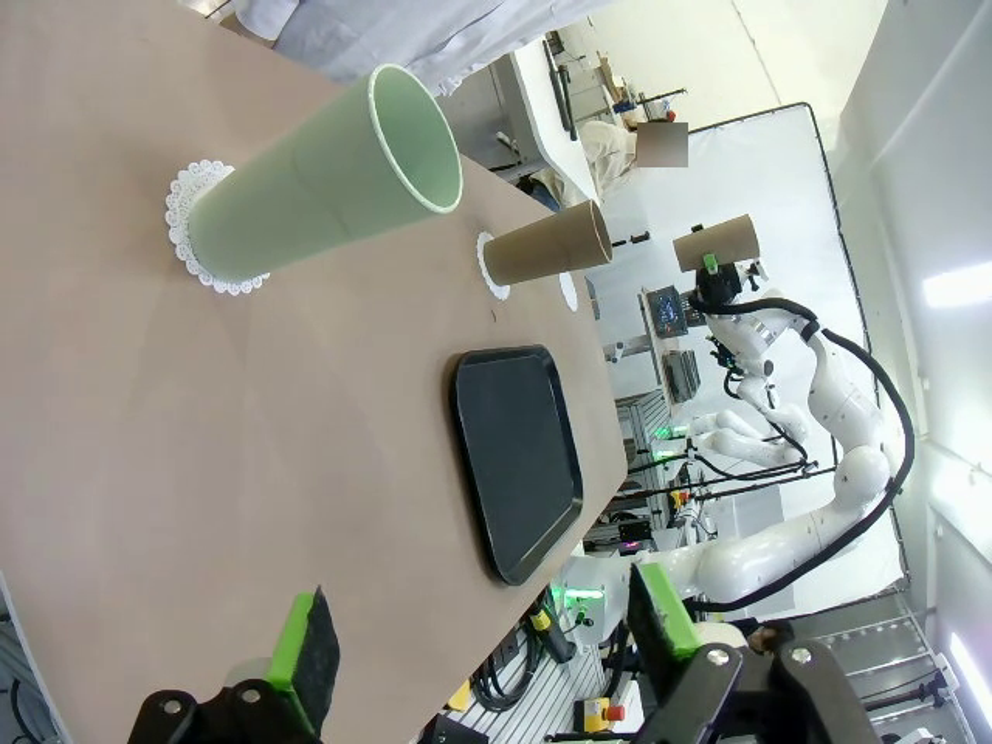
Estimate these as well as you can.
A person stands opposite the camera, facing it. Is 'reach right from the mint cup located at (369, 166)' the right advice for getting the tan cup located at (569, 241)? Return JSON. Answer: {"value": "no"}
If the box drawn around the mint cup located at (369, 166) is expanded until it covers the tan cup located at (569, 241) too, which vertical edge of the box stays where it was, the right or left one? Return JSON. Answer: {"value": "left"}
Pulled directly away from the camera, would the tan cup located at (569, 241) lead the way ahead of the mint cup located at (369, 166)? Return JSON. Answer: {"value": "yes"}
